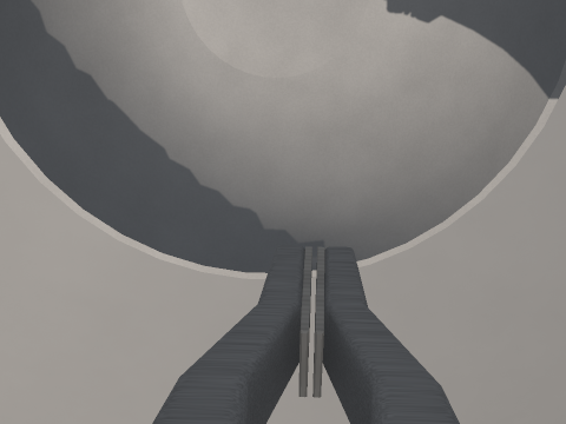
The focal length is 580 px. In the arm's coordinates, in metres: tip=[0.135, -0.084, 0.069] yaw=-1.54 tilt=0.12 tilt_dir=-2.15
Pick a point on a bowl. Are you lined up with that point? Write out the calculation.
Bowl: pixel (268, 114)
Where the gripper would land: (289, 72)
Offset right in the picture ~ -0.010 m
Offset up in the picture ~ -0.017 m
Picture right, in the arm's axes = (cos(yaw), sin(yaw)) = (cos(-1.54), sin(-1.54)) = (0.031, -1.000)
Picture up, in the arm's axes = (-sin(yaw), cos(yaw)) = (1.000, 0.031)
Move = offset right * picture right + offset up * picture up = -0.010 * (0.031, -1.000) + (-0.017) * (1.000, 0.031) = (-0.017, 0.009) m
New position = tip + move = (0.135, -0.084) + (-0.017, 0.009) = (0.118, -0.075) m
Distance to move = sqrt((-0.017)**2 + 0.009**2) = 0.019 m
Lined up (within 0.02 m)? 0.019 < 0.02, so yes
